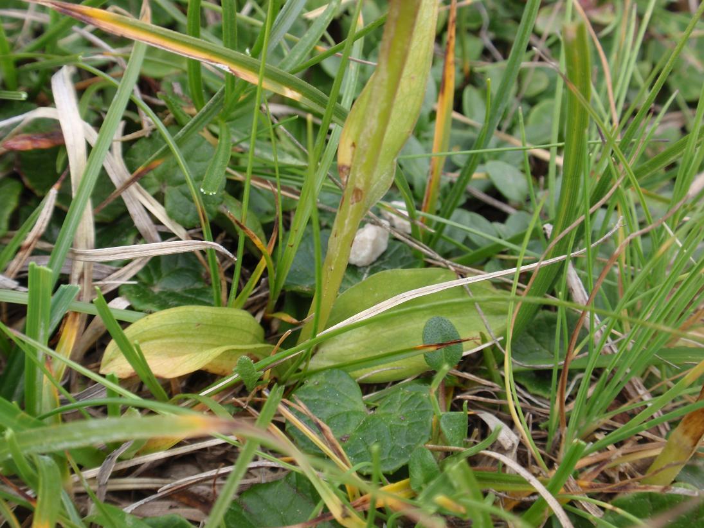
Distance of the broad oval leaf @ (x=403, y=321) from the lens? -> About 179 mm
Tell me the distance from the viewpoint to the clover-like leaf @ (x=393, y=429). -> About 160 mm
In this picture, how far from the camera is the pale dried grass blade @ (x=453, y=283)? -> About 173 mm
